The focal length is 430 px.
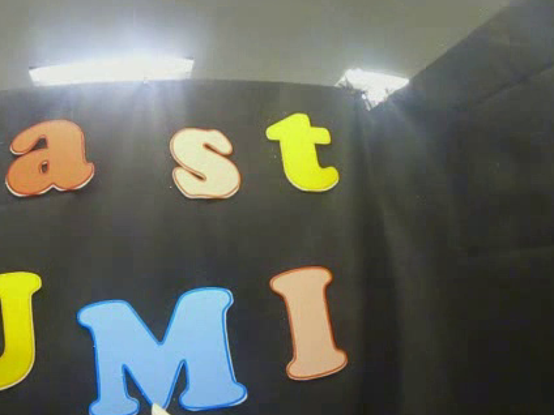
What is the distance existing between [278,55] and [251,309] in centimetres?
280.6

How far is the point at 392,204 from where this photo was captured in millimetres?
1187

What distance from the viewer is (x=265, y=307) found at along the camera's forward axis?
1020 mm

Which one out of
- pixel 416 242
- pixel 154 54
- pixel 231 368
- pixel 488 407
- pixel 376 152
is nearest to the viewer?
pixel 488 407

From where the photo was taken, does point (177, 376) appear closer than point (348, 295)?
Yes

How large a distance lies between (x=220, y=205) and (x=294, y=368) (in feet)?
1.649

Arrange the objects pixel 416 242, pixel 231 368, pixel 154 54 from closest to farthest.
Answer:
pixel 231 368, pixel 416 242, pixel 154 54

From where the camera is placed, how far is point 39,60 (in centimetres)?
276.7

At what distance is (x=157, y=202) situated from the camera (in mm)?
1031

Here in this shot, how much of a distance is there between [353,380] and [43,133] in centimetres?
110.3

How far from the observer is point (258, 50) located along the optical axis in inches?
124.53

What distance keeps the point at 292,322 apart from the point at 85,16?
8.607ft

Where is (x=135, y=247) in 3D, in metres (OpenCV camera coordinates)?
(-0.332, 0.104, 0.964)

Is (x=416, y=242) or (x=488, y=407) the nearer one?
(x=488, y=407)

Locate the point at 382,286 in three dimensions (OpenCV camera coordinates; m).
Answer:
(0.292, 0.229, 1.127)

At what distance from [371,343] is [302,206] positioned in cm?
46.1

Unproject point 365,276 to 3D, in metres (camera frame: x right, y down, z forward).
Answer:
(0.249, 0.204, 1.159)

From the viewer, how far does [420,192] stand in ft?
3.596

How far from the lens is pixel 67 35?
2585mm

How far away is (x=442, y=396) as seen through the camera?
0.872m

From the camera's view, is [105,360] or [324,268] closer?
[105,360]

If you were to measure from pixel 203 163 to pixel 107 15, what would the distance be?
2121 millimetres

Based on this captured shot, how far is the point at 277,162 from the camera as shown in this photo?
1.202m
